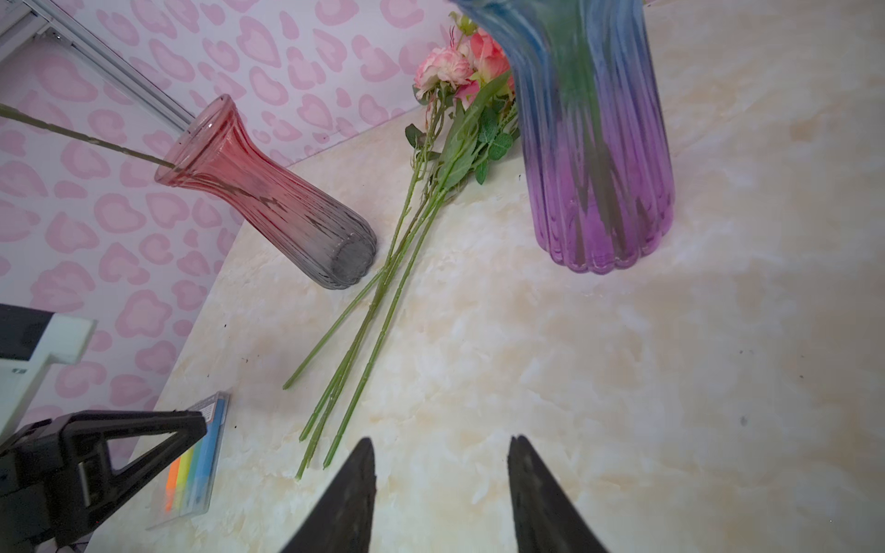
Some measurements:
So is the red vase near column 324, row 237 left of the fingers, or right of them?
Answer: left
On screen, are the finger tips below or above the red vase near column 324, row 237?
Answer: below
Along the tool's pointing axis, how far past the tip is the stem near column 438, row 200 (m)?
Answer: 0.321 metres
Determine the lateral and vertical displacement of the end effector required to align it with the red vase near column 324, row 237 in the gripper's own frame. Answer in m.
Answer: left 0.132 metres / down 0.037 metres
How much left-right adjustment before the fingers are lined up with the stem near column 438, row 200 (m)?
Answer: right 0.002 metres
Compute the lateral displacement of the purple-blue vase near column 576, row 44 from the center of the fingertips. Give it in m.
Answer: right 0.061 metres
